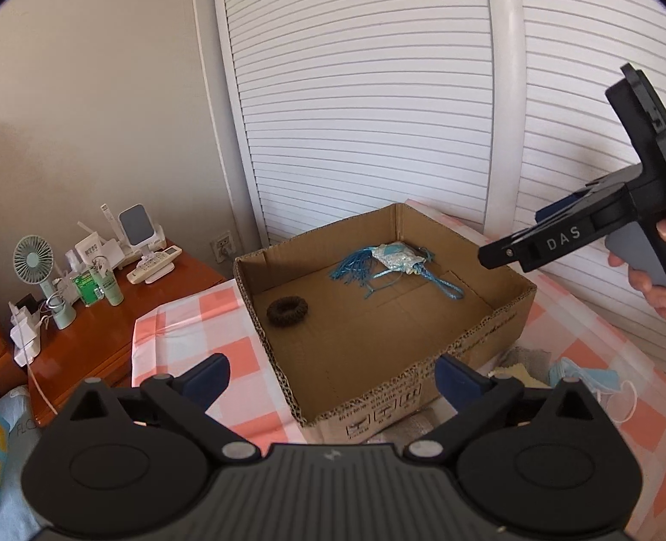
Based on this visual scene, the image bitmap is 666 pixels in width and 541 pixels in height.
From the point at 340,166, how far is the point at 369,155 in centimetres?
9.2

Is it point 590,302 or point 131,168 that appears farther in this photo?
point 131,168

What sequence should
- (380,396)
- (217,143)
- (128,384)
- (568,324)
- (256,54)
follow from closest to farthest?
(380,396) < (568,324) < (128,384) < (256,54) < (217,143)

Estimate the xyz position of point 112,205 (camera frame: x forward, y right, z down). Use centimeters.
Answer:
(70.6, -60.3, -18.3)

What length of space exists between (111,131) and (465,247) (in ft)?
2.817

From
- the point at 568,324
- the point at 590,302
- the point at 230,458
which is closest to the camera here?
the point at 230,458

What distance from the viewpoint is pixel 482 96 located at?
41.8cm

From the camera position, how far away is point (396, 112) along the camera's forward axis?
54.1cm

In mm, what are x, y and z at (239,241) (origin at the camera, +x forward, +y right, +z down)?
(1075, -326, -103)

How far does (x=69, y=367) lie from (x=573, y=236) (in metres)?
0.692

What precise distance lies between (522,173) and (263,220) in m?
0.825

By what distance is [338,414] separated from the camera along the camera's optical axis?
19.6 centimetres

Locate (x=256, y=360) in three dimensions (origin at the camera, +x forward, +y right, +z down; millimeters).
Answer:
(339, -86, 100)

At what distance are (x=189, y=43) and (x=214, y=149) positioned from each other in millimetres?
359

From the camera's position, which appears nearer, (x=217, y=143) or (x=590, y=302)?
(x=590, y=302)

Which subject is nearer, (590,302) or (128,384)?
(590,302)

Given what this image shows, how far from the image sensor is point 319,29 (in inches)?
20.85

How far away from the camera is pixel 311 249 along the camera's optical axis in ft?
1.383

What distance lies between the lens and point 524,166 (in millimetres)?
404

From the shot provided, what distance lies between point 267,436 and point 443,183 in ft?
1.680

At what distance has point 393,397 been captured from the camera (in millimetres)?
220

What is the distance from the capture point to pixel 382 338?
0.325 metres

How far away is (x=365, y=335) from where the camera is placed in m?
0.331
